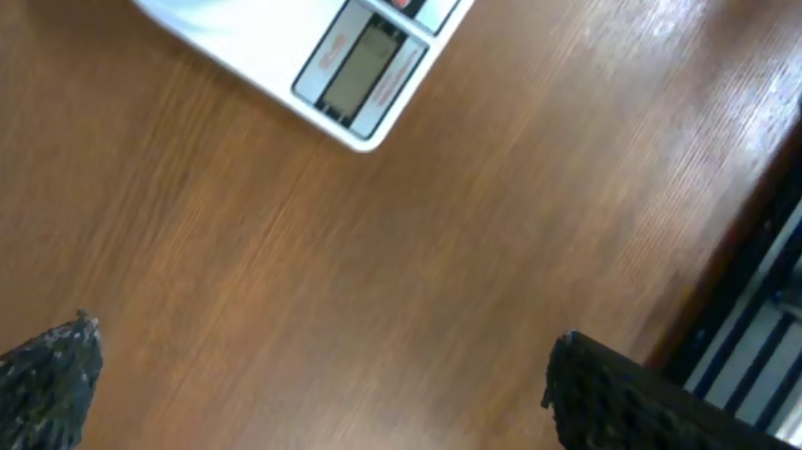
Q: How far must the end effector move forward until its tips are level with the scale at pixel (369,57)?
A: 21.6 centimeters.
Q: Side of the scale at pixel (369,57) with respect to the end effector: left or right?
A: Right.
